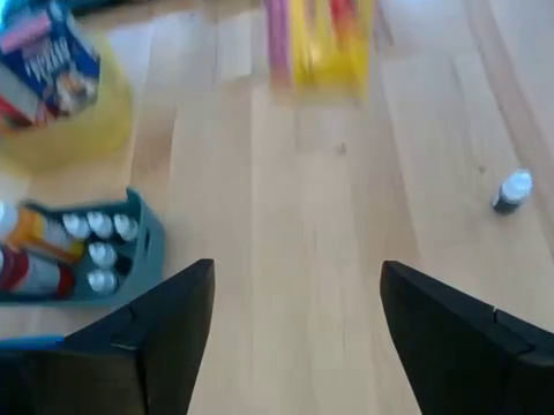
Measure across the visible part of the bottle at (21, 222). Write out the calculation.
Real size ≈ 3.7 cm
Opposite edges: (14, 248), (26, 207)
Apparent size = √((26 - 14)² + (248 - 207)²) = 43 px
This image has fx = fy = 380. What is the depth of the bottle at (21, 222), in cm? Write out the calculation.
Distance from the camera = focal length · real size / apparent size = 380 · 3.7 / 43 = 32.7 cm
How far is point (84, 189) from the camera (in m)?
0.426
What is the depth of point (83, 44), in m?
0.396
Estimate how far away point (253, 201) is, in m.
0.364
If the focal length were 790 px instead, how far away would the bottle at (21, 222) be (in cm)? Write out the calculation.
Distance from the camera = focal length · real size / apparent size = 790 · 3.7 / 43 = 68.0 cm
